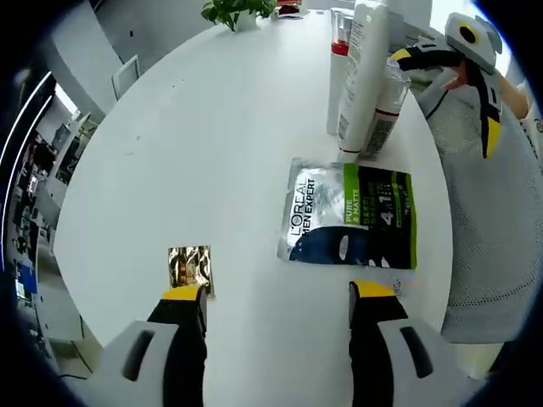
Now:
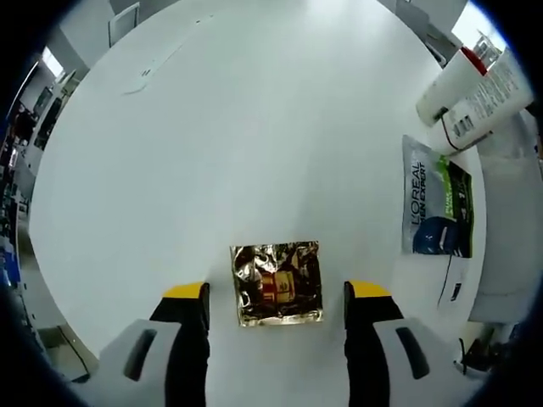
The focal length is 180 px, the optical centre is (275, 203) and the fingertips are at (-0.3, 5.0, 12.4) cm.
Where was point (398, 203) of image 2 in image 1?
[276, 219]
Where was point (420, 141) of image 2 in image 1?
[321, 157]
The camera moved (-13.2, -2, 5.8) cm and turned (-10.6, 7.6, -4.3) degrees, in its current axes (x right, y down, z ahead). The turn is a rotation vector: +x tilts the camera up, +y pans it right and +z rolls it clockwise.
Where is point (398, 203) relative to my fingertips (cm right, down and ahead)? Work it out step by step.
Same point in image 1: (276, 219)
Lens distortion: too large to triangulate
Depth by eye ≈ 13.1 cm
Right of the camera ≈ 10.7 cm
Down from the camera ≈ 0.0 cm
From the fingertips = (right, down, depth) - fingertips = (10.7, 0.0, 13.1) - (-0.3, 5.0, 12.4) = (11.0, -5.0, 0.7) cm
Between the fingers? no
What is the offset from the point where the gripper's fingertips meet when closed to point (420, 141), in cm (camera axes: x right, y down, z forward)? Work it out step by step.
Same point in image 1: (321, 157)
Lens distortion: too large to triangulate
Depth by eye ≈ 14.5 cm
Right of the camera ≈ 16.4 cm
Down from the camera ≈ -7.0 cm
From the fingertips = (right, down, depth) - fingertips = (16.4, -7.0, 14.5) - (-0.3, 5.0, 12.4) = (16.7, -12.0, 2.1) cm
Between the fingers? no
